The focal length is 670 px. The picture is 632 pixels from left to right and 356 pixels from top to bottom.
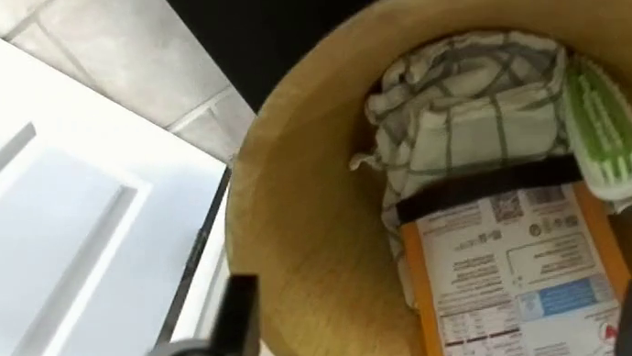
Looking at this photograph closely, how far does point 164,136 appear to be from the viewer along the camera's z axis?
1.363 metres

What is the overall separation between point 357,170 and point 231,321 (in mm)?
352

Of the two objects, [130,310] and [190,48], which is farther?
[190,48]

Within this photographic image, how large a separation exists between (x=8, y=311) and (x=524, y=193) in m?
0.695

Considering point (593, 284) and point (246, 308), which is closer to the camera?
point (246, 308)

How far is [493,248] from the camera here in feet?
1.382

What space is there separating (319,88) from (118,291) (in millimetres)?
740

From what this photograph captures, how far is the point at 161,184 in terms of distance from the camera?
48.46 inches

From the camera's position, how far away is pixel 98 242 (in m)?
1.031

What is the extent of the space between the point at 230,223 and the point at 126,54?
1.035m

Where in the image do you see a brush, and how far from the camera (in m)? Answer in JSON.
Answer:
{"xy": [604, 127], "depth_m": 0.382}

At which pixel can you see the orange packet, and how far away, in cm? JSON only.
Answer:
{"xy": [497, 318], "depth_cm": 41.9}

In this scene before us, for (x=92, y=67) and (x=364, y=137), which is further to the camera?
(x=92, y=67)

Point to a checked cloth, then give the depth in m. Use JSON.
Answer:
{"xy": [479, 116], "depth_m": 0.432}

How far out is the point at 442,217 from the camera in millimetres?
435

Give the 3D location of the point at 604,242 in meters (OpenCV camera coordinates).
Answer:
(0.182, 0.041, 0.424)

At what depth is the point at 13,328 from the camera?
83.3 centimetres

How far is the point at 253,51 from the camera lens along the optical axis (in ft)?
1.555

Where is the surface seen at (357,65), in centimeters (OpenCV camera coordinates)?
(2.1, -5.6, 34.6)

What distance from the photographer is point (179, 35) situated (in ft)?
4.203
